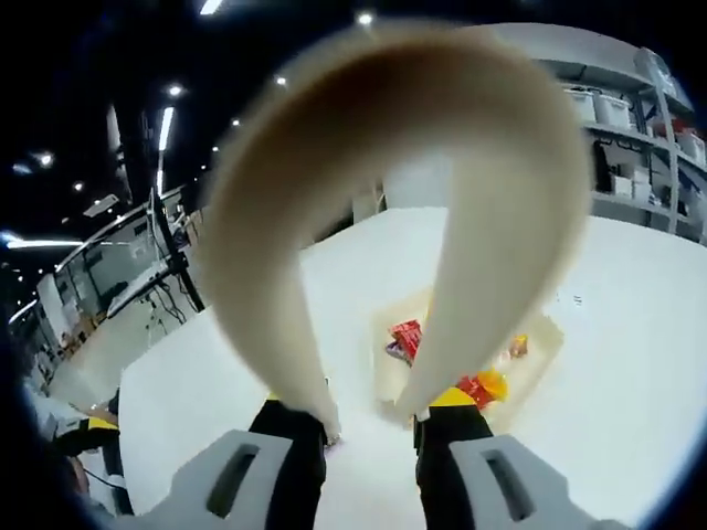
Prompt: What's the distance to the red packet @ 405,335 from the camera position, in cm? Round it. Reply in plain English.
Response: The distance from the camera to the red packet @ 405,335 is 24 cm.

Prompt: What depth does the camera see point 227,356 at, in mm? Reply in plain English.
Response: The distance from the camera to point 227,356 is 317 mm.

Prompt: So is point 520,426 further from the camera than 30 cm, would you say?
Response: No

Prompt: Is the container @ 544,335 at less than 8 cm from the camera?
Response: No

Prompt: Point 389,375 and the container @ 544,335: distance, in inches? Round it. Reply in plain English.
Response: The real-world distance between point 389,375 and the container @ 544,335 is approximately 7 in.

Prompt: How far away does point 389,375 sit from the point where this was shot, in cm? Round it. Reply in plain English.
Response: The distance from the camera to point 389,375 is 22 cm.

